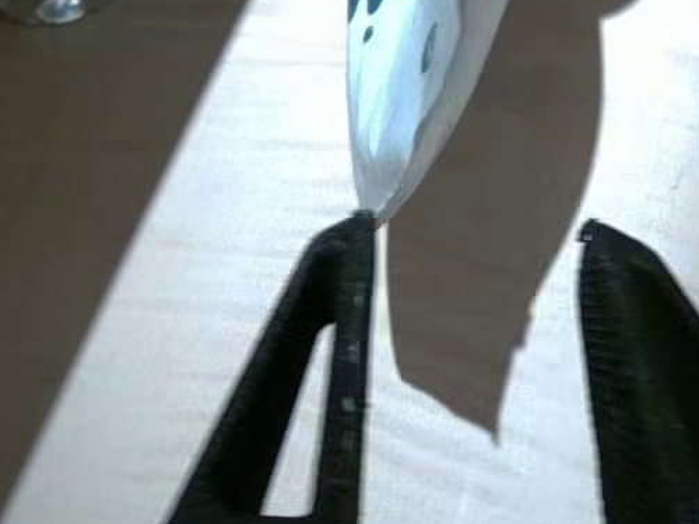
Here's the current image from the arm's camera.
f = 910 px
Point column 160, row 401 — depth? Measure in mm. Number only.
292
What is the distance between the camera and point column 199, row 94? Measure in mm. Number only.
356
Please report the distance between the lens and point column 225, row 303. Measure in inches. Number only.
12.1
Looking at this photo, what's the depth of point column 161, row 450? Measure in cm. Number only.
28.4
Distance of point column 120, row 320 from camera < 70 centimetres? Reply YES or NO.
YES.
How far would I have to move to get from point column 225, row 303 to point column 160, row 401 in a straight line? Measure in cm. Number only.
3.8
